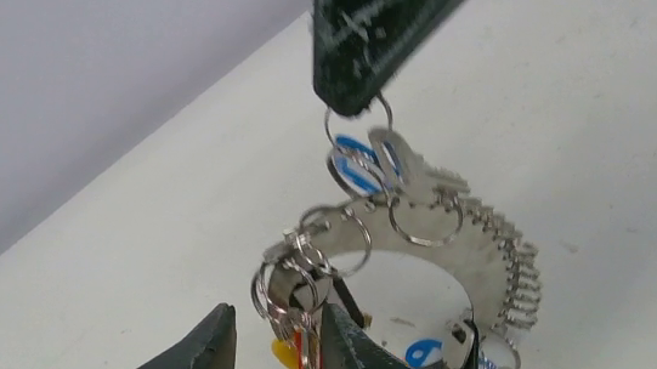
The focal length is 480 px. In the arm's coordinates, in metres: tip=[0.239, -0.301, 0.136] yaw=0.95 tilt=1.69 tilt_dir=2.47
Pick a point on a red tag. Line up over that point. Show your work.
Red tag: pixel (299, 338)
Spot straight below the gripper: (296, 337)
Offset right in the image ≈ -0.001 m
Offset up in the image ≈ 0.003 m
Image right, in the arm's axes = (cos(yaw), sin(yaw)) = (cos(0.95), sin(0.95)) = (0.582, 0.813)
Image up, in the arm's axes = (-sin(yaw), cos(yaw)) = (-0.813, 0.582)
Move = offset right · image right + offset up · image up = -0.001 · (0.582, 0.813) + 0.003 · (-0.813, 0.582) = (-0.003, 0.001) m
New position = tip + move = (0.239, -0.301) + (-0.003, 0.001) = (0.236, -0.300) m
Length of the move = √((-0.003)² + 0.001²) = 0.003 m
Already lined up (within 0.02 m)? 0.003 < 0.02, so yes
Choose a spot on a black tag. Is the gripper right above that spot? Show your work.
Black tag: pixel (378, 6)
Spot straight below the gripper: (296, 337)
Offset right in the image ≈ 0.054 m
Offset up in the image ≈ 0.025 m
Image right, in the arm's axes = (cos(yaw), sin(yaw)) = (cos(0.95), sin(0.95)) = (0.582, 0.813)
Image up, in the arm's axes = (-sin(yaw), cos(yaw)) = (-0.813, 0.582)
Move = offset right · image right + offset up · image up = 0.054 · (0.582, 0.813) + 0.025 · (-0.813, 0.582) = (0.011, 0.058) m
New position = tip + move = (0.239, -0.301) + (0.011, 0.058) = (0.250, -0.243) m
Length of the move = √(0.011² + 0.058²) = 0.059 m
Lined up (within 0.02 m)? 0.059 ≥ 0.02, so no
